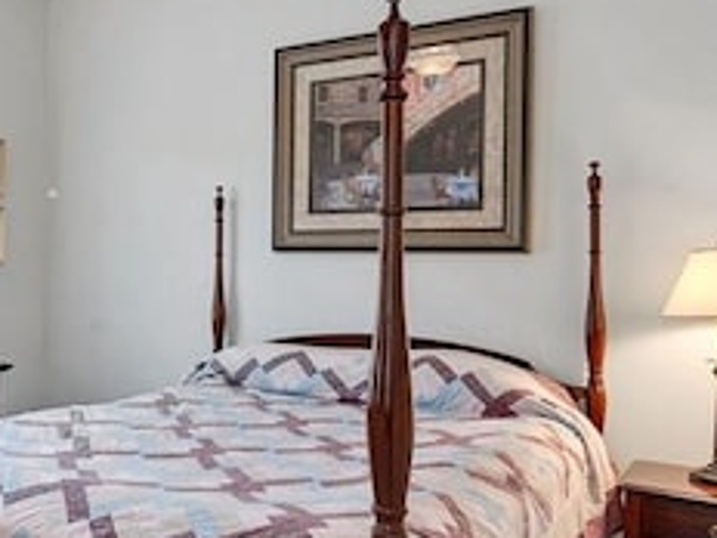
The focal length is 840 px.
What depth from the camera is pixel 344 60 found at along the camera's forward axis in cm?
389

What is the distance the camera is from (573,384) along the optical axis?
3.49 meters

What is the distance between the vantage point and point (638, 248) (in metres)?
3.44

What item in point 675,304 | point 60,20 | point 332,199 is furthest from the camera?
point 60,20

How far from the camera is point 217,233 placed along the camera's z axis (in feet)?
13.2

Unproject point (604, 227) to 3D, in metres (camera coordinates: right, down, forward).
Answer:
(0.85, -0.14, 3.48)

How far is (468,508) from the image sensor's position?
1952 millimetres

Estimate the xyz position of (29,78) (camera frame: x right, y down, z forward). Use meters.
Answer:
(-1.85, -1.08, 4.47)

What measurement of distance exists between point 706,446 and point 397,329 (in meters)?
2.26

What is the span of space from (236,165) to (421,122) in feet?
3.04

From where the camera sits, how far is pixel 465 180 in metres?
3.66

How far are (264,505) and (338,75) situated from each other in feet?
8.34

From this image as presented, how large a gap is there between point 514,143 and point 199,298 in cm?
162

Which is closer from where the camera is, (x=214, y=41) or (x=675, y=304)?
(x=675, y=304)

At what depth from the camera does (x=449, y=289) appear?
3.69 meters

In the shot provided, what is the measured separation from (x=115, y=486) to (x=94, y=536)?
228 millimetres

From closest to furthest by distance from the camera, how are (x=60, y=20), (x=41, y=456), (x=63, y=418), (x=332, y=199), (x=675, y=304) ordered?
(x=41, y=456)
(x=63, y=418)
(x=675, y=304)
(x=332, y=199)
(x=60, y=20)

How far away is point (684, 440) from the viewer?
3.37 metres

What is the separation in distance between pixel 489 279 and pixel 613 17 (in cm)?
106

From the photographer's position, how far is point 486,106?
364cm

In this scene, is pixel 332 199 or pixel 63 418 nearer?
pixel 63 418

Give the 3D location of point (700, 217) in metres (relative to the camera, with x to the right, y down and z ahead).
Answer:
(1.13, -0.16, 3.37)

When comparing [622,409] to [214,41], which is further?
[214,41]
